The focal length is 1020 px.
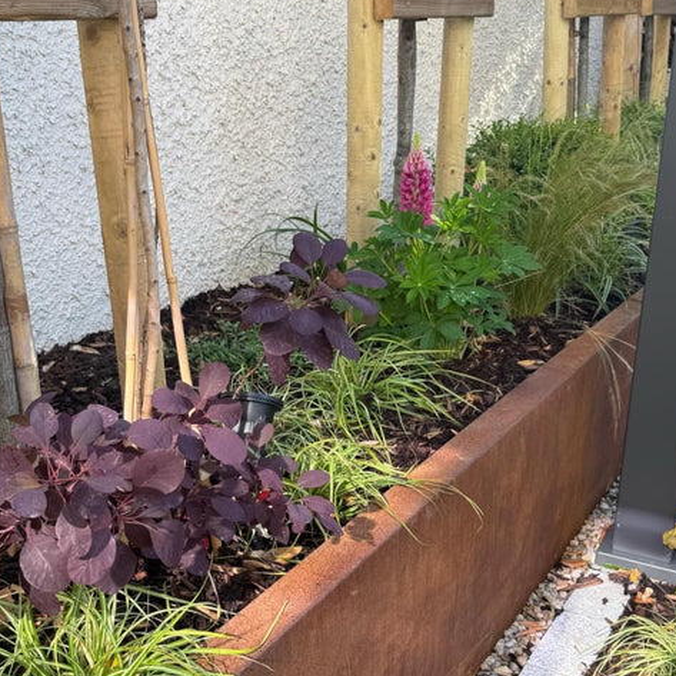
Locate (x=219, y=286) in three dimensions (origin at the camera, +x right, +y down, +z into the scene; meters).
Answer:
(-0.48, -0.21, 4.15)

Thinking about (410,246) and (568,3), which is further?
(568,3)

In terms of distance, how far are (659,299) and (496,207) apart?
2.29ft

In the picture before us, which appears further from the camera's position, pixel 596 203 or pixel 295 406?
pixel 596 203

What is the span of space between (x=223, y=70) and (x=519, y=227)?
1299 millimetres

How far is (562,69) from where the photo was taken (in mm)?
4999

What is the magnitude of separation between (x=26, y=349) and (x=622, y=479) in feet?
5.68

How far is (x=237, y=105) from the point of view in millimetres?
4149

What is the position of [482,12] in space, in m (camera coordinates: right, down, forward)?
(0.51, -1.16, 3.76)

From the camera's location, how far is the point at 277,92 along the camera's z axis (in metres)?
4.41

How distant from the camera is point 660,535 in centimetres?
294

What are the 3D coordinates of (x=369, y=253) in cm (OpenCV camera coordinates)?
(9, -25, 306)

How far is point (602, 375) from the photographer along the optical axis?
3327 millimetres

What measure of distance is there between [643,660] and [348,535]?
3.22 ft

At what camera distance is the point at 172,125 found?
378 cm

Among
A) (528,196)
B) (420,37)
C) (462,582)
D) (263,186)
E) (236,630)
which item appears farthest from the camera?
(420,37)

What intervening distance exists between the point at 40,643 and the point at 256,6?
10.3 feet

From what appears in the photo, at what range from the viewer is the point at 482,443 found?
2.47 meters

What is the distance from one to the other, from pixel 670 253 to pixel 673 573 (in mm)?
911

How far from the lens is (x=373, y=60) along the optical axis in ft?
10.6

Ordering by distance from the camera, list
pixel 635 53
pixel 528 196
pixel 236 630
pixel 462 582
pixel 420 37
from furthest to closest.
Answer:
pixel 635 53, pixel 420 37, pixel 528 196, pixel 462 582, pixel 236 630

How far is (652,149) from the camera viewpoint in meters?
5.61
